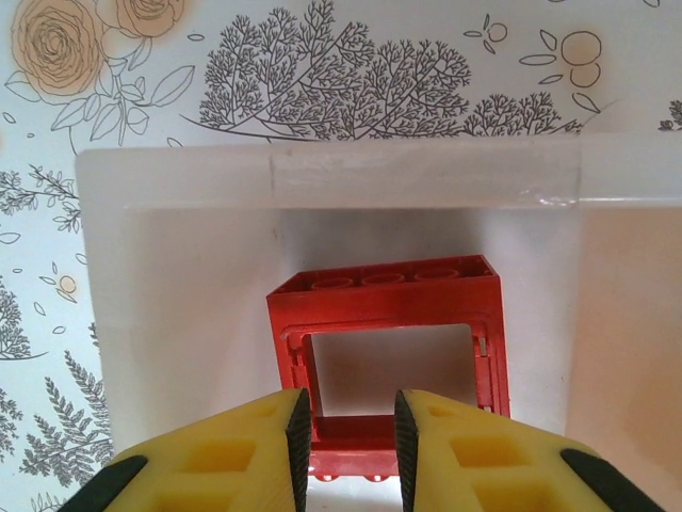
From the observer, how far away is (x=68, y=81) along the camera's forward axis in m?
0.154

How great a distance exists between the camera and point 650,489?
0.140 metres

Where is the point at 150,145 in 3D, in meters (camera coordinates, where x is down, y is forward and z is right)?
(-0.041, 0.152, -0.071)

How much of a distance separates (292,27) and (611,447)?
178mm

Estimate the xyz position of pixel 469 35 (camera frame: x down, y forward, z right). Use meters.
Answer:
(-0.068, 0.126, 0.038)

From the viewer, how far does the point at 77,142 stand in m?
0.158

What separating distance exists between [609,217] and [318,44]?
0.352 ft

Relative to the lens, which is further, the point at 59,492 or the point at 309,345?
the point at 59,492

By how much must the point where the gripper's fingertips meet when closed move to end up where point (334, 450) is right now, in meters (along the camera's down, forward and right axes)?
(0.023, 0.029, -0.005)

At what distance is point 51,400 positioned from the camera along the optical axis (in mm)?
184

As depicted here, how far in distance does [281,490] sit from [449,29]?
0.427 ft

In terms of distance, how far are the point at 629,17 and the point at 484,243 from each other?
0.248ft

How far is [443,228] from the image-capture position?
5.43 inches

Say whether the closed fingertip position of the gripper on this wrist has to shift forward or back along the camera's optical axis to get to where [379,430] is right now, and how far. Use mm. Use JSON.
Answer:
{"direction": "forward", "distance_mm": 32}

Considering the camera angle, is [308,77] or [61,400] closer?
[308,77]

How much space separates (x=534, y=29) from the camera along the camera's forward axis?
0.122m

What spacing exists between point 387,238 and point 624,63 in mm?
87

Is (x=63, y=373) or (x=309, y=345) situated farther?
(x=63, y=373)

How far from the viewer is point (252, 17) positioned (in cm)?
13.7

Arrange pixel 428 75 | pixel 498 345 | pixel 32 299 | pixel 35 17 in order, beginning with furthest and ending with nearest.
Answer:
pixel 32 299 > pixel 35 17 > pixel 428 75 > pixel 498 345

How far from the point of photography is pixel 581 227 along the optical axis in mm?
130

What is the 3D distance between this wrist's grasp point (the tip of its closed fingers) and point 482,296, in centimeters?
4.3

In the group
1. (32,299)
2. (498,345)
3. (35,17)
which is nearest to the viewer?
(498,345)

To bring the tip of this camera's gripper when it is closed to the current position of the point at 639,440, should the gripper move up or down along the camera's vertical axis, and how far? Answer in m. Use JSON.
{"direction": "down", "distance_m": 0.027}

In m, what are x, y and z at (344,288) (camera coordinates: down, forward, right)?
(0.009, 0.115, 0.000)

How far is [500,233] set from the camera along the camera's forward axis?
13.4cm

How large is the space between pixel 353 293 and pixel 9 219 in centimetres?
15.5
